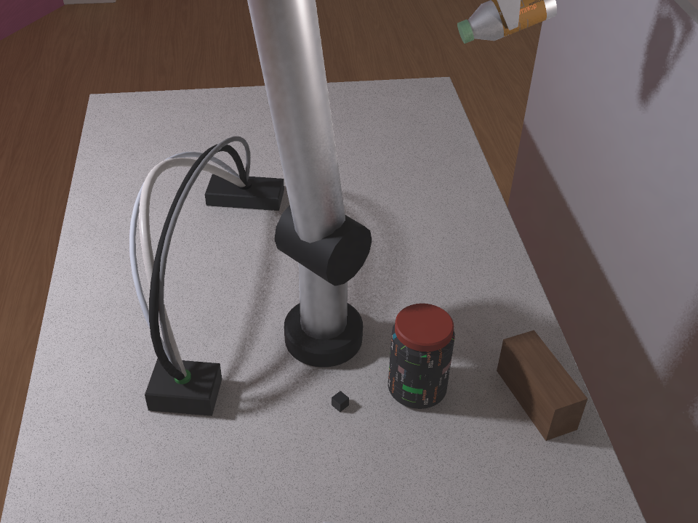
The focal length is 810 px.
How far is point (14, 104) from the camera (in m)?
3.148
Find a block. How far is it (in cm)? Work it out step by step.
Pixel: (541, 385)
Edges: (509, 338), (574, 430)
Size in pixels = sqrt((574 - 509)**2 + (430 - 338)**2) = 113 px
Actual size ~ 14.4 cm
Depth = focal length * actual size / size in pixels = 810 * 14.4 / 113 = 103.2 cm
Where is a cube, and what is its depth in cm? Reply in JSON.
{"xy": [339, 401], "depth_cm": 107.1}
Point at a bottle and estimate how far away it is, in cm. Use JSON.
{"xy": [496, 23], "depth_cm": 110.5}
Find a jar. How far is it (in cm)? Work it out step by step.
Pixel: (420, 355)
Edges: (416, 408), (426, 303)
Size in pixels = sqrt((426 - 416)**2 + (408 - 303)**2) = 105 px
Actual size ~ 14.2 cm
Depth = focal length * actual size / size in pixels = 810 * 14.2 / 105 = 109.5 cm
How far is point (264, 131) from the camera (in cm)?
157.8
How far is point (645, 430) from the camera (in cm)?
136.9
